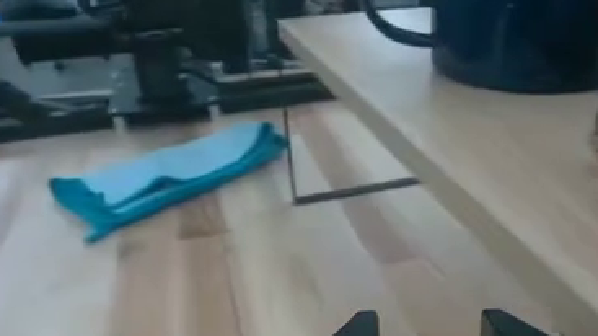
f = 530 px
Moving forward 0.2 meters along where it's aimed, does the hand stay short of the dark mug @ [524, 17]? No.
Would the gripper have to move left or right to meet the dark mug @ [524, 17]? Right.
